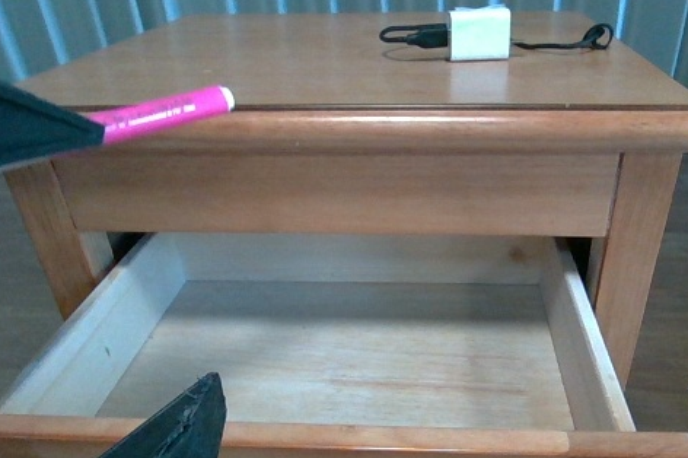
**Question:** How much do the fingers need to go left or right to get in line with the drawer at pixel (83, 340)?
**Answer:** Roughly 22.7 centimetres to the left.

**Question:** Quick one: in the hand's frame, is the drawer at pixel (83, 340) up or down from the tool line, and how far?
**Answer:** Go 17.5 centimetres down.

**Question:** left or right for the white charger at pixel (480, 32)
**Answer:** Looks like right.

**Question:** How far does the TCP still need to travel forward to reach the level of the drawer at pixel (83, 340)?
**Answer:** Approximately 23.4 centimetres.

